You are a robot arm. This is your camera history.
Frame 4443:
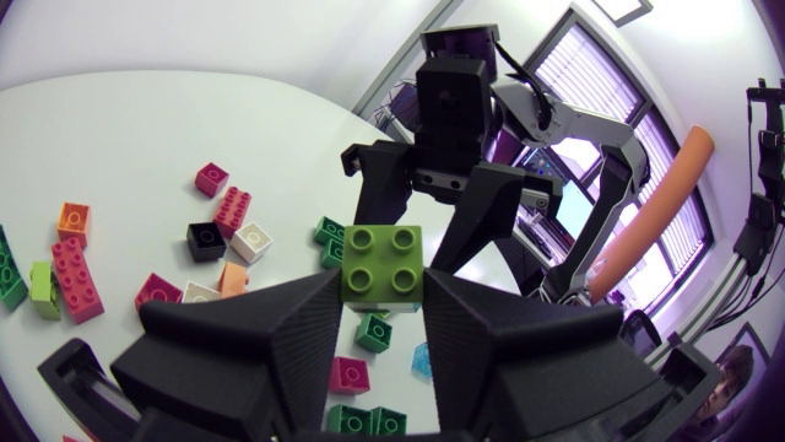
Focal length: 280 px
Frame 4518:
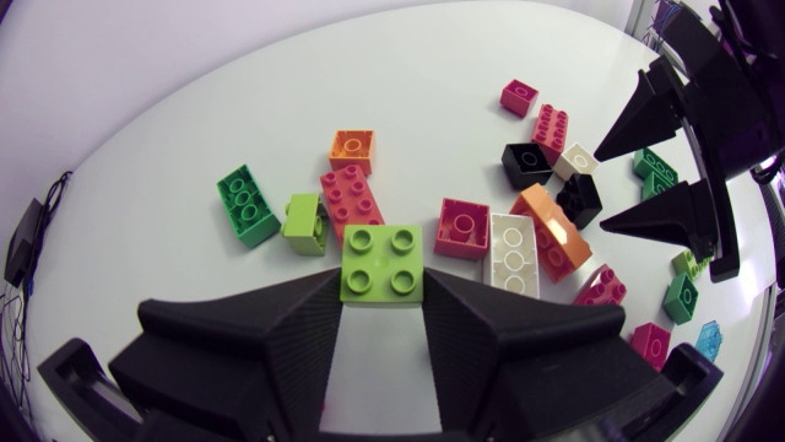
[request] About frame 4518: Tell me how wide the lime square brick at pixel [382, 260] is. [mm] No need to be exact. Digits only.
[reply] 31
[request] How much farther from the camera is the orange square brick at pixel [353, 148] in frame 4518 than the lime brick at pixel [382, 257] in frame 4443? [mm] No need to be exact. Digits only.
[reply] 113
